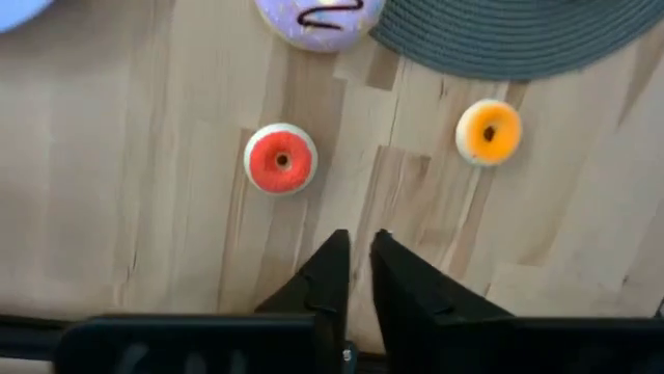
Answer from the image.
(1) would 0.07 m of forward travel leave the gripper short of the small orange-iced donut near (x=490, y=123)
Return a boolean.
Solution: true
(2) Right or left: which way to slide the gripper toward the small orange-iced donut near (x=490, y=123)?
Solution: Right, that's it.
